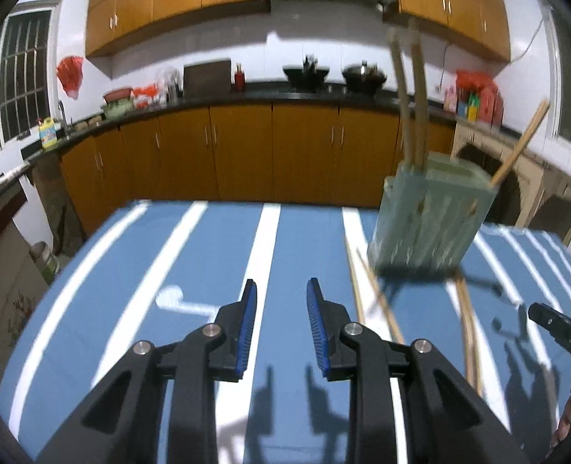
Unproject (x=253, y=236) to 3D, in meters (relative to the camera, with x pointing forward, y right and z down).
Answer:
(0.332, -0.046, 0.007)

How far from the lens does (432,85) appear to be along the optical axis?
4.534 ft

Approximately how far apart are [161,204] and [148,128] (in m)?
1.272

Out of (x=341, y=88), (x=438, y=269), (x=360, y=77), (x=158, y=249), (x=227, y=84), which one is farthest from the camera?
(x=227, y=84)

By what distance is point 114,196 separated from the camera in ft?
4.414

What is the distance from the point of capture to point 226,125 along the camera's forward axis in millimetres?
1260

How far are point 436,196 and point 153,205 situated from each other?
1.509 ft

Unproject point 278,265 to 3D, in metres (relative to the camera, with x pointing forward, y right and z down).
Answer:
(0.288, -0.009, 0.041)

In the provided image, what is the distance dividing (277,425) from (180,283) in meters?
0.194

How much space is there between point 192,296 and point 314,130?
1234 mm

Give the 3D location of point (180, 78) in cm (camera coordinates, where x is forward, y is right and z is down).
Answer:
(151.9, -89.0, -130.5)

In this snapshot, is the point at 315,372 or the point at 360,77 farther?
the point at 360,77

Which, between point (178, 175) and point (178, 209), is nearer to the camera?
point (178, 209)

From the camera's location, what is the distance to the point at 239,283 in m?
0.263

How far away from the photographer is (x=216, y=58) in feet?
4.702

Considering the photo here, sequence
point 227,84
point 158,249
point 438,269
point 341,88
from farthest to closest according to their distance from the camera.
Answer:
1. point 227,84
2. point 341,88
3. point 158,249
4. point 438,269

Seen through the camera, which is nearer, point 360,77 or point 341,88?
point 360,77

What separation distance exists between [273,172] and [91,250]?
4.068 feet

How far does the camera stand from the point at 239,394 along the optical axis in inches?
6.22

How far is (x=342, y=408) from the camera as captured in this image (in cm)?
14.7

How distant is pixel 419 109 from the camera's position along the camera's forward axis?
13.7cm

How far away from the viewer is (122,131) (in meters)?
1.265

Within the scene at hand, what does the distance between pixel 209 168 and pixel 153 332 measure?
138.8 cm
